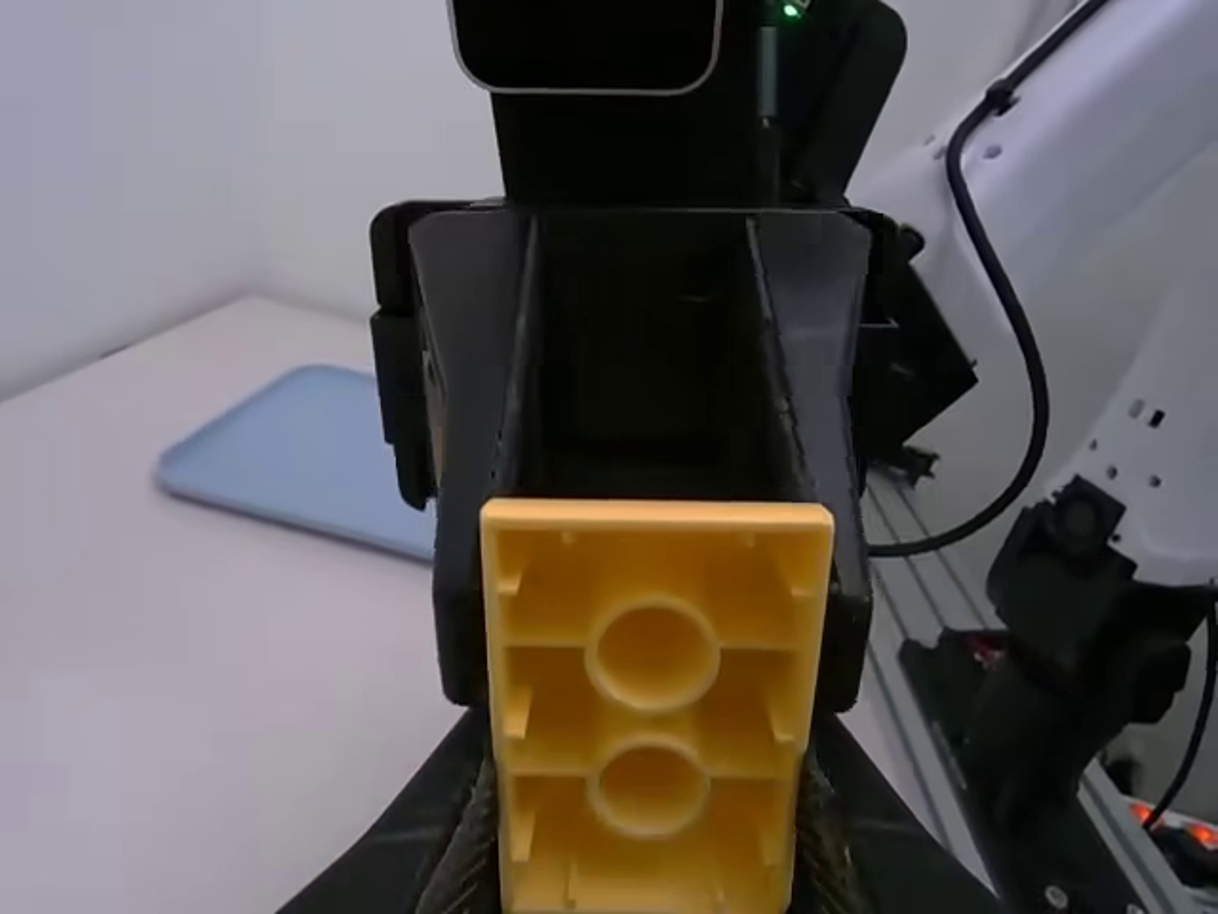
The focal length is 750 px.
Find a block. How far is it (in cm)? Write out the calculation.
Pixel: (649, 716)
Edge pixels: (491, 707), (811, 707)
Span in the image = 811 - 491 = 320 px
True span ≈ 2.9 cm
Depth = focal length · true span / span in the image = 750 · 2.9 / 320 = 6.8 cm
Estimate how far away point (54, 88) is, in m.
0.567
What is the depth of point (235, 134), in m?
0.805
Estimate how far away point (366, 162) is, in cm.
83.3
